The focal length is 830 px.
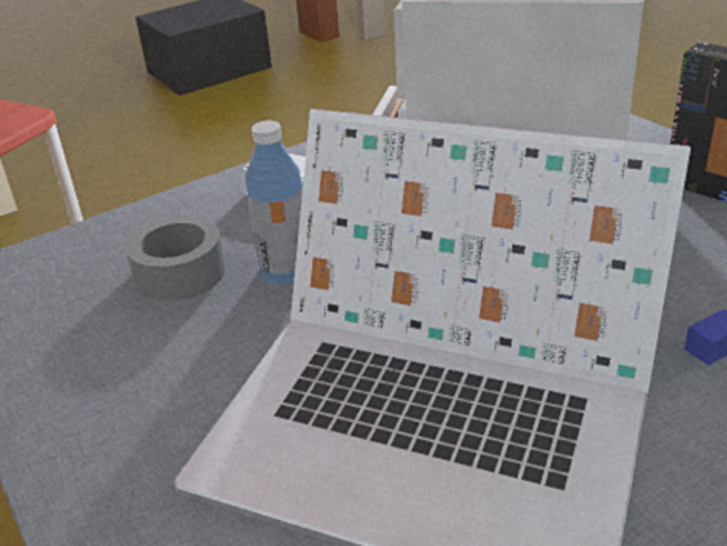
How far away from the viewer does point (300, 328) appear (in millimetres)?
872

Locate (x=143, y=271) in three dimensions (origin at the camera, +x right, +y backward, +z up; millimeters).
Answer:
(-248, -932, 2)

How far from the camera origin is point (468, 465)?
70.6 cm

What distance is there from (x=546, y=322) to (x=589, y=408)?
88 millimetres

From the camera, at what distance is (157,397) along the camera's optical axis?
815mm

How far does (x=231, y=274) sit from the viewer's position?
98.4 centimetres

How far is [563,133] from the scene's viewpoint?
80.0 cm

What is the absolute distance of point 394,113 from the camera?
1.128 metres

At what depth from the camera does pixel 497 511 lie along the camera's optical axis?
66.6 centimetres

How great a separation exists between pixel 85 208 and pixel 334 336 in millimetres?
1739

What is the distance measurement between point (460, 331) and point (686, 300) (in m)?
0.255

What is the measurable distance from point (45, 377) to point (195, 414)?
180 mm

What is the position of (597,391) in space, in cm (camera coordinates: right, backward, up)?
(21.2, -77.0, -10.8)

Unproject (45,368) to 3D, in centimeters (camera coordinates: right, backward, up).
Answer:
(-33.3, -86.2, -10.0)

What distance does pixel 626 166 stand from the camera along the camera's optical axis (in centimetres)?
74.5

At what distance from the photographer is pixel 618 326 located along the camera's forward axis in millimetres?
767
